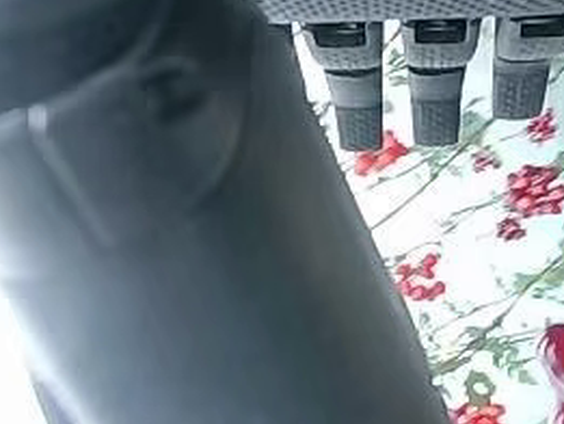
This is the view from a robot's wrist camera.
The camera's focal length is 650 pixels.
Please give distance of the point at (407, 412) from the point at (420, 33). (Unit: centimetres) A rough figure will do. 9 cm
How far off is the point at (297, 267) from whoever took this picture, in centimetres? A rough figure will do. 6 cm
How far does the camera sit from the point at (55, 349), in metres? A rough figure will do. 0.06 m
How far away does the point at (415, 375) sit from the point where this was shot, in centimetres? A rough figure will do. 7 cm
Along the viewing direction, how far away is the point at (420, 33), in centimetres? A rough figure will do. 14 cm
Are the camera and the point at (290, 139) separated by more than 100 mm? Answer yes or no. No
